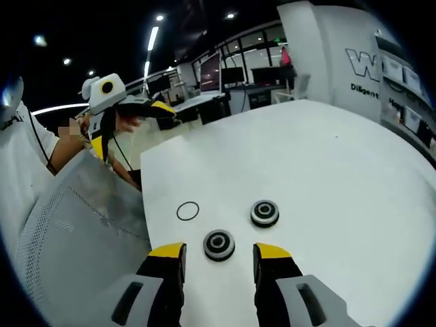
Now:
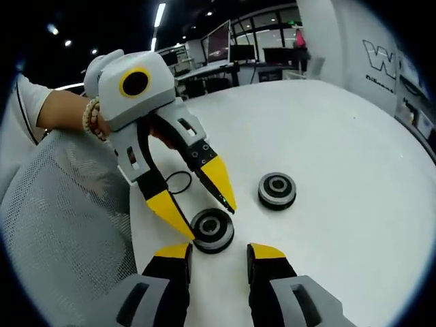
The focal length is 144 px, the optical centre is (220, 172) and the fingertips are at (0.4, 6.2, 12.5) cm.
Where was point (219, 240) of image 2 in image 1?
[224, 251]
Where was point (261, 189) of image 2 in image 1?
[252, 213]
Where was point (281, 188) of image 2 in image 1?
[266, 211]
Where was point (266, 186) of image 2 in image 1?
[256, 211]
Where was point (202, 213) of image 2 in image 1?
[212, 233]
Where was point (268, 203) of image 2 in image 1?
[258, 223]
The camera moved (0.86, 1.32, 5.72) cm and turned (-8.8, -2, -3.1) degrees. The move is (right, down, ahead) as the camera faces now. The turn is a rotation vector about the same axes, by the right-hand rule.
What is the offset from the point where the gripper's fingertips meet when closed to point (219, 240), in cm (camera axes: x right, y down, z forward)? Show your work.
In image 1: (224, 251)
Lens distortion: too large to triangulate
Estimated depth ≈ 11.5 cm
Right of the camera ≈ -0.1 cm
Down from the camera ≈ 5.9 cm
From the fingertips = (right, down, depth) − fingertips = (-0.1, 5.9, 11.5) − (0.4, 6.2, 12.5) = (-0.5, -0.3, -1.0) cm
If I closed now, would that point be between the fingertips? yes
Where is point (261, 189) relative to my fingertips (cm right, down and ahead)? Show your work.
In image 1: (252, 213)
Lens distortion: small
Corrected for the turn = (252, 213) rotated by (8.8, 2, 3.1) degrees = (255, 192)
Parallax in x = 255 − 261 = -6 px, too small to triangulate
Estimated depth ≈ 14.7 cm
Right of the camera = (x − centre x) × depth / focal length = (261 − 220) × 14.7 / 144 = 4.2 cm
Down from the camera = (y − centre y) × depth / focal length = (189 − 172) × 14.7 / 144 = 1.7 cm
From the fingertips = (right, down, depth) − fingertips = (4.2, 1.7, 14.7) − (0.4, 6.2, 12.5) = (3.8, -4.5, 2.2) cm
If I closed now, would that point be between the fingertips? no
